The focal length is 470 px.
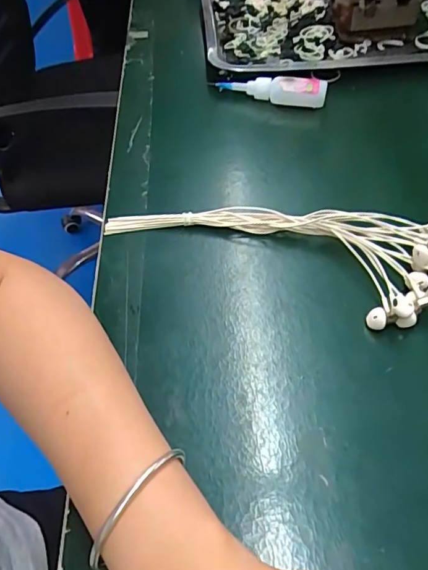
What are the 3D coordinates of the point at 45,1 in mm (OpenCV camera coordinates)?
(-399, -670, 1108)

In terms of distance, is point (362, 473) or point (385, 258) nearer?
point (362, 473)

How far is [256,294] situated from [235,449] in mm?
121

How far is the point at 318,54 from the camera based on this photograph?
568 mm

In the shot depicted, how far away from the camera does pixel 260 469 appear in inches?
11.03

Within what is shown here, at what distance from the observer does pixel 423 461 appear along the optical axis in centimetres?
28.1

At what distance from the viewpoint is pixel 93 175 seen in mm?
881

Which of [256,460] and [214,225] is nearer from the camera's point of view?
[256,460]

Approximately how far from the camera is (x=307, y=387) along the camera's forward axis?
1.026ft

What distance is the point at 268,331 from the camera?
13.40 inches

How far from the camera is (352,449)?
0.935ft

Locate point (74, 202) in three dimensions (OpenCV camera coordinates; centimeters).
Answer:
(-28.8, -17.0, 96.0)

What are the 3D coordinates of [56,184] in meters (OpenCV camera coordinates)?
(-0.310, -0.197, 0.916)

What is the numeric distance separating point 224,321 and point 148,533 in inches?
6.96

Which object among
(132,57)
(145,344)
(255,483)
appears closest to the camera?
(255,483)

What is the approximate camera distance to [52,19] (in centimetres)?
117.3

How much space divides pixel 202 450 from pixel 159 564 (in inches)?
4.13

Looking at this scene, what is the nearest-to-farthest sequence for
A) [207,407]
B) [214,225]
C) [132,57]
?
[207,407], [214,225], [132,57]

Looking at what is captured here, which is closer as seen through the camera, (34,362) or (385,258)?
(34,362)

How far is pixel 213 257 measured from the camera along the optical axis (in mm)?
387

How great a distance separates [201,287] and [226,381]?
3.25 inches

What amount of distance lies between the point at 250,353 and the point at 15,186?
0.765 metres

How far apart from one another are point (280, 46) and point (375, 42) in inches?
4.51
